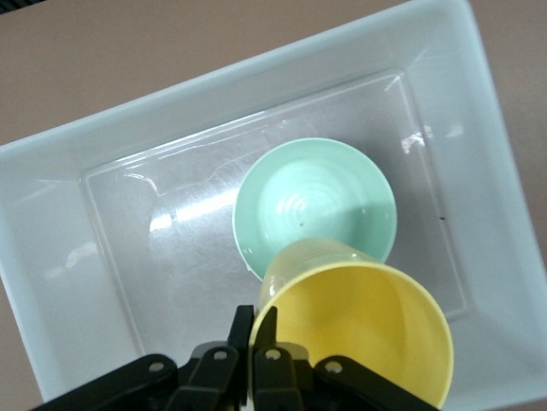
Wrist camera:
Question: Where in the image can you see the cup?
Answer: (356, 335)

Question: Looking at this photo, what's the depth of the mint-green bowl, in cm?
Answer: 31.4 centimetres from the camera.

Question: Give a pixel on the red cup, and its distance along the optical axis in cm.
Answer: I can't tell, because I don't see any red cup.

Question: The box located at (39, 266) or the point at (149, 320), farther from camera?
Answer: My answer is the point at (149, 320).

